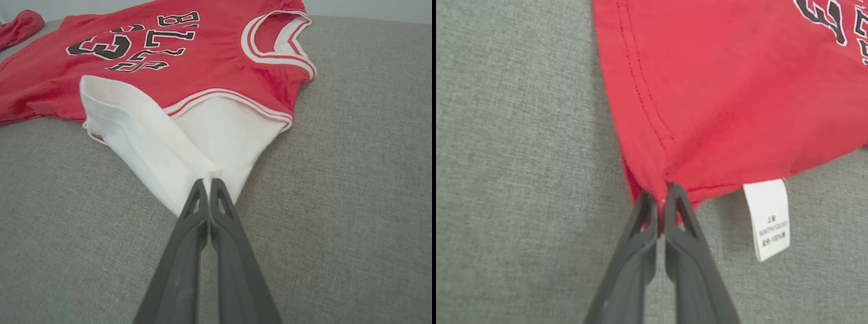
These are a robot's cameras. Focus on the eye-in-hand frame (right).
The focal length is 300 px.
[request] From this vantage point, how far off is the spot at pixel 658,119? A rough figure will do.
[reply] 5in
[request] Let me know the depth of the spot at pixel 652,120. A rough figure will do.
[reply] 5in
[request] Am I right that the spot at pixel 849,214 is closer to the camera than the spot at pixel 724,159, or not?
[reply] no
[request] I want to know how far the spot at pixel 807,251 is from the camera. A rough figure will do.
[reply] 6in
[request] How distant is the spot at pixel 807,251 from the spot at pixel 658,119? A rough figure will do.
[reply] 4in
